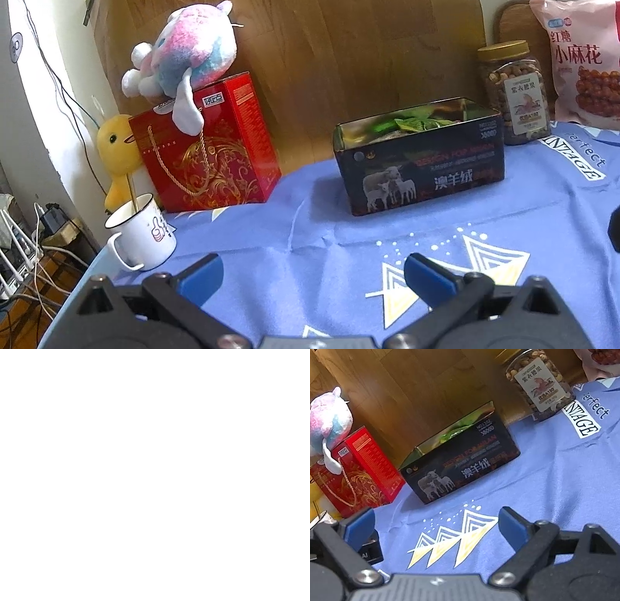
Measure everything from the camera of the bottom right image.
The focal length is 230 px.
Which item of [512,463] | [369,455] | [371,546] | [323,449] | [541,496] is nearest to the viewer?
[371,546]

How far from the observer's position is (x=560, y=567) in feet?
0.196

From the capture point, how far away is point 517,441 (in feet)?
1.320

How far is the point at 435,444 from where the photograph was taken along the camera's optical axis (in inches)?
19.00

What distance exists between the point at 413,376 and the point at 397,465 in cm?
25.9

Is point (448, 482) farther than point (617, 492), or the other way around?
point (448, 482)

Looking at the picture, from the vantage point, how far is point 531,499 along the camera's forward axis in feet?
0.815

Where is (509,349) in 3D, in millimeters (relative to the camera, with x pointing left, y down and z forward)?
(-85, -221, 365)

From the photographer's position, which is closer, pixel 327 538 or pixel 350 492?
pixel 327 538

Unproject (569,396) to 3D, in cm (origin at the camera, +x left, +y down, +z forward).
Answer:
(-19.3, -13.6, 37.1)

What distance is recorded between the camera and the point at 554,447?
297 mm

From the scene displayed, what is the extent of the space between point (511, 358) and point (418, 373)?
221 millimetres

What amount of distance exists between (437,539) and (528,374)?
309 mm

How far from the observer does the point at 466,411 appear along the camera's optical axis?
20.55 inches

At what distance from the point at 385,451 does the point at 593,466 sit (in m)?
0.537

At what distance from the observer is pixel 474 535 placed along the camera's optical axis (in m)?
0.264

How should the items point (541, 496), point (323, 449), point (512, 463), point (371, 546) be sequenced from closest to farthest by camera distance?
point (371, 546)
point (541, 496)
point (512, 463)
point (323, 449)

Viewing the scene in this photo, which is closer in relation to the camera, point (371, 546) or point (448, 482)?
point (371, 546)

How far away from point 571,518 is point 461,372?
1.295 feet

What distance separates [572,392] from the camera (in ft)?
1.224

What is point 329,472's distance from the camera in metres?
0.530

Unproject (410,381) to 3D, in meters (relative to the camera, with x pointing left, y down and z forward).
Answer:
(0.123, -0.215, 0.494)

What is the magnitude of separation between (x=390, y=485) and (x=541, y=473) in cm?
40.1
